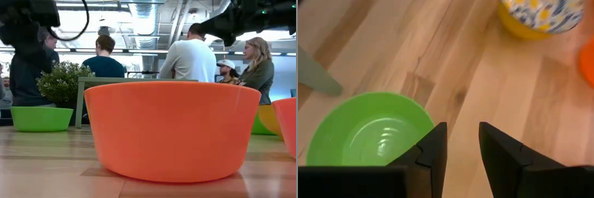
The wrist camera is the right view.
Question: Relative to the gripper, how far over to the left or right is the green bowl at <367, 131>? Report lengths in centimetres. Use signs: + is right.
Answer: -10.0

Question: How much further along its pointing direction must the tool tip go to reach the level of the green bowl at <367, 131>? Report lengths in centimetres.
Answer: 7.7

